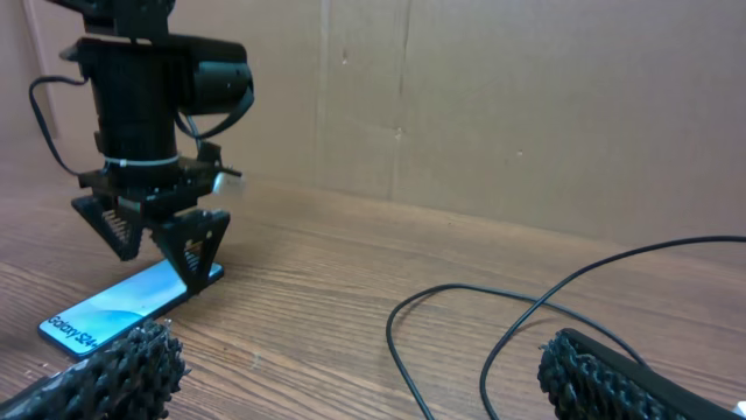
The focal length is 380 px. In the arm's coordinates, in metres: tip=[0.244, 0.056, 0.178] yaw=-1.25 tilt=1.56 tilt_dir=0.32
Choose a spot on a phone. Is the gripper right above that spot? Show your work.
Phone: at (141, 298)
Going straight down, the gripper lands: below the picture
Error right in the picture ≈ -0.217 m
Error up in the picture ≈ 0.228 m
Picture right, in the arm's axes = (cos(yaw), sin(yaw)) = (cos(-1.25), sin(-1.25)) = (0.315, -0.949)
Picture up, in the arm's axes = (-sin(yaw), cos(yaw)) = (0.949, 0.315)
Move = error right × picture right + error up × picture up = -0.217 × (0.315, -0.949) + 0.228 × (0.949, 0.315) = (0.148, 0.278) m
Target = tip + move = (0.244, 0.056) + (0.148, 0.278) = (0.392, 0.334) m
Length of the move = √(0.148² + 0.278²) = 0.315 m
Lined up (within 0.02 m)? 0.315 ≥ 0.02, so no
